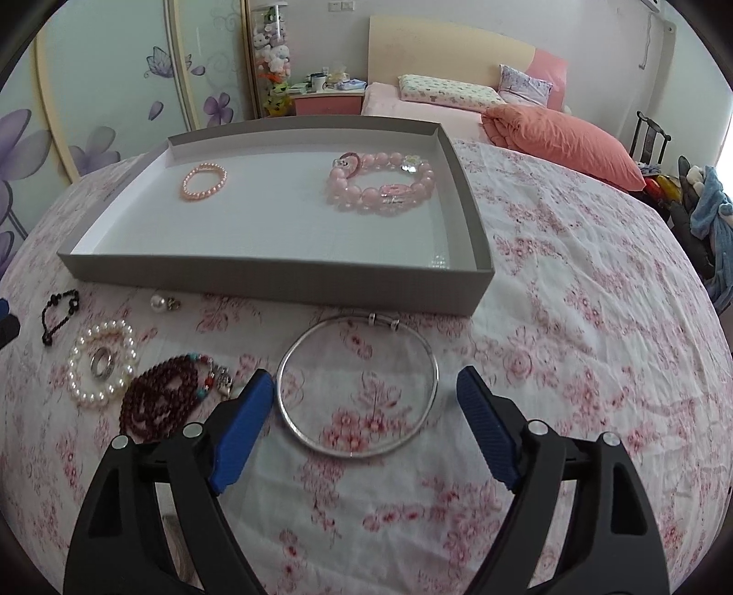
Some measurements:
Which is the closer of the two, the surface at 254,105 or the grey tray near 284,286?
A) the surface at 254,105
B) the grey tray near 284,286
B) the grey tray near 284,286
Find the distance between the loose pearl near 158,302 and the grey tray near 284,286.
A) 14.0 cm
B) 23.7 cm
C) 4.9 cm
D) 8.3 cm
D) 8.3 cm
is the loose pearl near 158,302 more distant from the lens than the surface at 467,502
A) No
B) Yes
B) Yes
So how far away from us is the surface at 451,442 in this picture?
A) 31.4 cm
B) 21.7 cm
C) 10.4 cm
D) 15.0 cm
C) 10.4 cm
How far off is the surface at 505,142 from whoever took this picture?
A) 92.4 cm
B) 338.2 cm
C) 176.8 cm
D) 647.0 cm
A) 92.4 cm
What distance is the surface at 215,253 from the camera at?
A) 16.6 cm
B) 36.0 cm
A) 16.6 cm
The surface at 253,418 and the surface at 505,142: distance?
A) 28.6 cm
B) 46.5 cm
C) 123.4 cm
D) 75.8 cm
C) 123.4 cm
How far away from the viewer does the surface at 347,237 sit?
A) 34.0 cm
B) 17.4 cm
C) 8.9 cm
B) 17.4 cm
